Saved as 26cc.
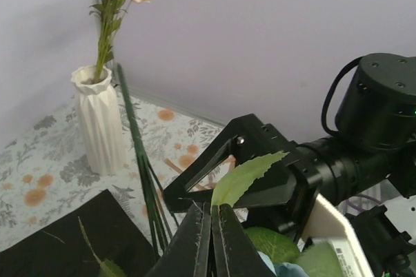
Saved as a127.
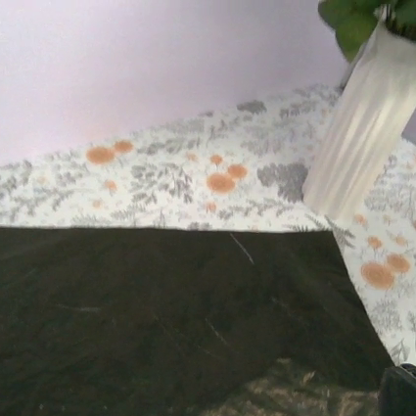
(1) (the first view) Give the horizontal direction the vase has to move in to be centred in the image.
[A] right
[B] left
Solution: A
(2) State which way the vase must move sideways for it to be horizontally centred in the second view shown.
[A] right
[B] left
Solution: B
